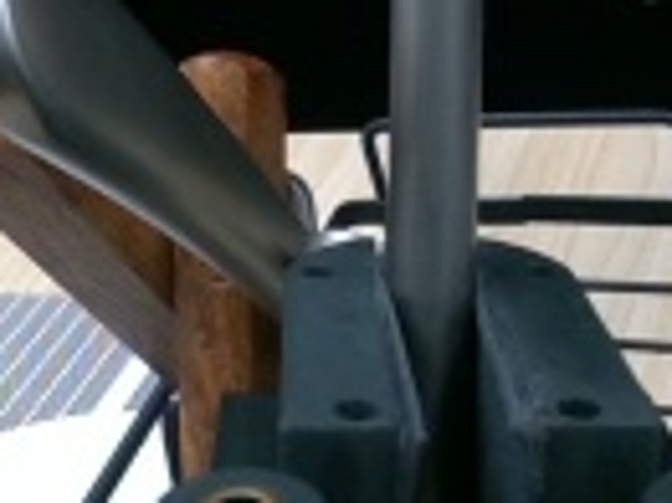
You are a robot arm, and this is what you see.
Input: For the log: distance between the rounded steel handle near [105, 110] and the spot at pixel [351, 100] (millimetres)?
Output: 1260
Input: From the camera's point of view, how much farther is the spot at pixel [551, 64] than the spot at pixel [156, 115] (millimetres)?
Output: 1112
Input: Need the closer of the spot at pixel [300, 459] and the spot at pixel [197, 182] to the camera.
Output: spot at pixel [300, 459]
Input: What's the straight distance from the spot at pixel [551, 64] over to the spot at pixel [223, 177] (millimetres)?
Output: 1144
Input: Let me check the distance from the spot at pixel [300, 459] to the spot at pixel [156, 115]. In millimetres, please.
Output: 32
Input: Along the viewing direction, how far away is the spot at pixel [105, 228] (millimetres)?
Output: 129
